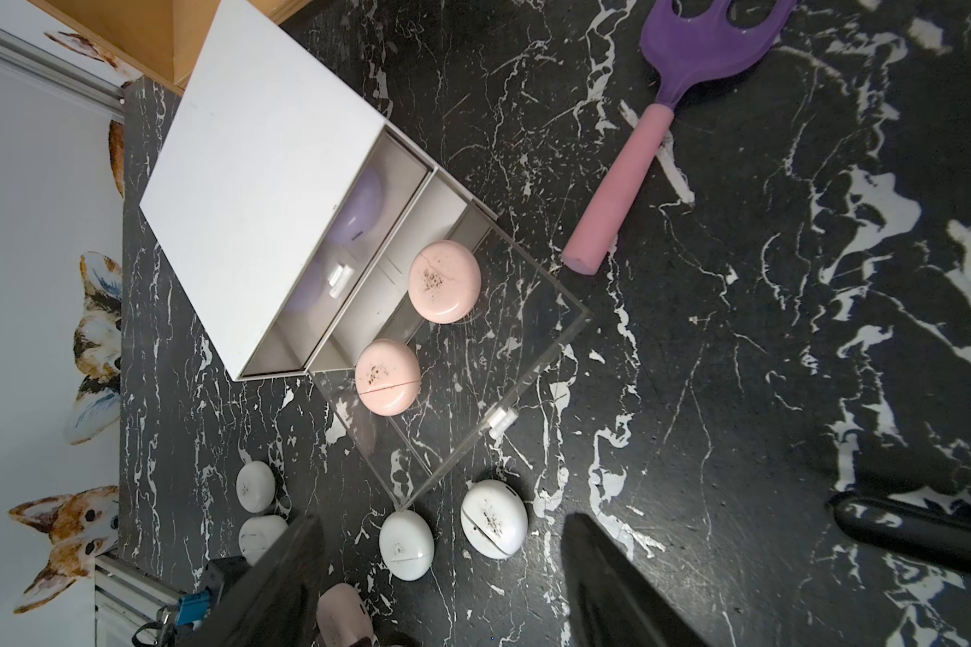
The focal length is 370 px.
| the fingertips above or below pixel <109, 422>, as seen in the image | below |
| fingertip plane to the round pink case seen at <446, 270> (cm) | 15 |
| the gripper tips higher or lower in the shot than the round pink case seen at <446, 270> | lower |
